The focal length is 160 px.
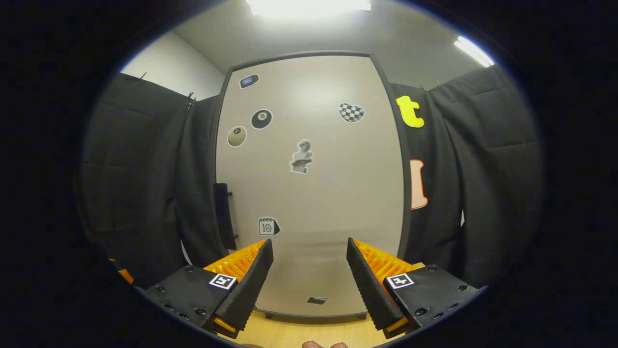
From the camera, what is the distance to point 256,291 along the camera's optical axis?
79 mm

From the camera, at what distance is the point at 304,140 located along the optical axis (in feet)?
0.867

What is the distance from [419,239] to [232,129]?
1.095 metres

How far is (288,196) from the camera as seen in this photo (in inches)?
10.43

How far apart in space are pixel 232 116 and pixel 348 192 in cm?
29.2

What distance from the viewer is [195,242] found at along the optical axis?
809 mm

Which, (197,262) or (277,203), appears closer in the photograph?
(277,203)

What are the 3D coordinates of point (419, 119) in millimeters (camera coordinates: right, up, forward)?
(768, 467, 821)

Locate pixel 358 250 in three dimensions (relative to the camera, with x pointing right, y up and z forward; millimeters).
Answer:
(42, -70, 116)

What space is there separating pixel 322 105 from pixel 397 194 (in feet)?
0.755

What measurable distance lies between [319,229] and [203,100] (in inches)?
56.66

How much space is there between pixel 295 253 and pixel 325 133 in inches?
10.11

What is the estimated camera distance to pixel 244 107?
0.919ft

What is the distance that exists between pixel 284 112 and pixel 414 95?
3.939 feet

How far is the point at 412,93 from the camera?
858mm

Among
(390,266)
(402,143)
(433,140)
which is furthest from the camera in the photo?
(433,140)

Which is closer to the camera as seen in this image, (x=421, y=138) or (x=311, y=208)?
(x=311, y=208)

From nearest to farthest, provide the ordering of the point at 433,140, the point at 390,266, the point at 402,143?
the point at 390,266
the point at 402,143
the point at 433,140

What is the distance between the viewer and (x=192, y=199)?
2.767ft

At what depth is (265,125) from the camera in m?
0.273

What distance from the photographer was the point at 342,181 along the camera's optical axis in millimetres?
256

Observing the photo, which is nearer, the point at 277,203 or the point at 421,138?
the point at 277,203

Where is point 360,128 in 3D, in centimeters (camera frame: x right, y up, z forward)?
(9.0, 9.8, 25.4)
